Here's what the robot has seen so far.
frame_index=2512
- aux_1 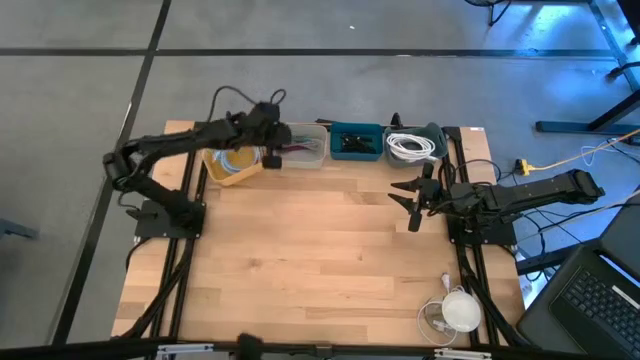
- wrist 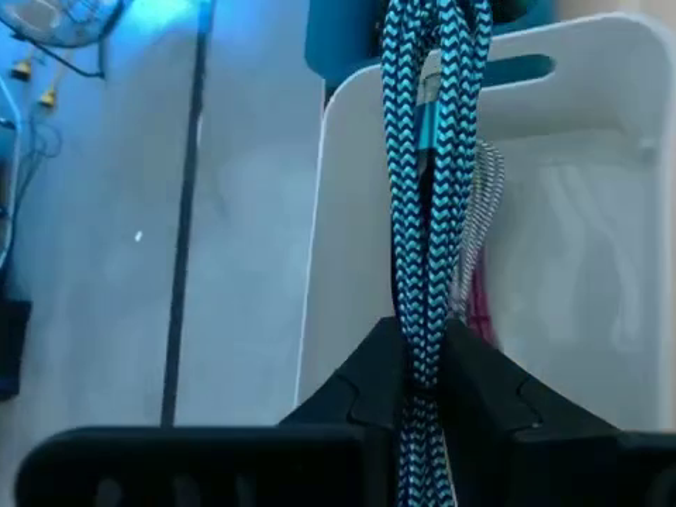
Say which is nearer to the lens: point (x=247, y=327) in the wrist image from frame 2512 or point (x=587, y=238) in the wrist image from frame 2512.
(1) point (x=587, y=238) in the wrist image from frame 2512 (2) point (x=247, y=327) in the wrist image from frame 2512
(1) point (x=587, y=238) in the wrist image from frame 2512

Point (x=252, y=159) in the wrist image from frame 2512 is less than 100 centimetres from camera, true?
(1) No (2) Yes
(1) No

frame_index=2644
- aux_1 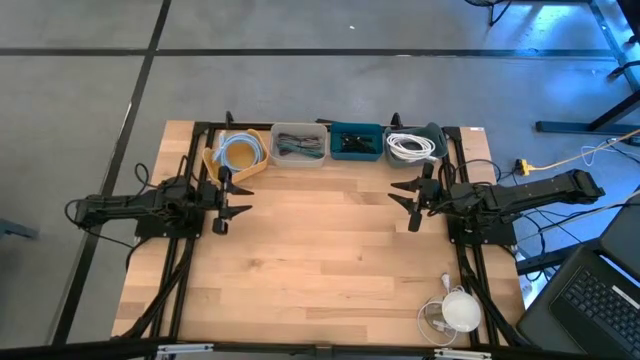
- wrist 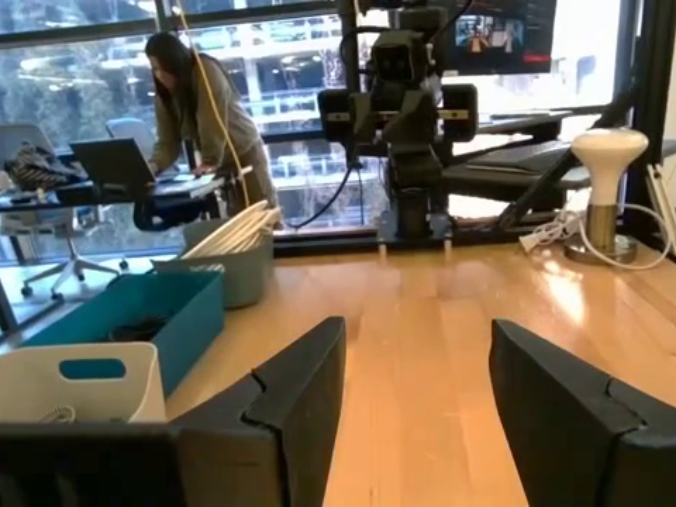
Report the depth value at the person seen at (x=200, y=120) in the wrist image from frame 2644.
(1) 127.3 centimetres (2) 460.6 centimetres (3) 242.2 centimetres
(3) 242.2 centimetres

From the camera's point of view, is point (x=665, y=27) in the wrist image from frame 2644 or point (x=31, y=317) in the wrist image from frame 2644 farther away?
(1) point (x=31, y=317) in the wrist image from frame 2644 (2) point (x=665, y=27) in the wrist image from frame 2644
(1) point (x=31, y=317) in the wrist image from frame 2644

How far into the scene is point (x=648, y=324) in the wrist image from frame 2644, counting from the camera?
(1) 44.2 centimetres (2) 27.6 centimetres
(1) 44.2 centimetres

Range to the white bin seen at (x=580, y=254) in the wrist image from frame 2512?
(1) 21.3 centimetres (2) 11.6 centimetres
(1) 21.3 centimetres

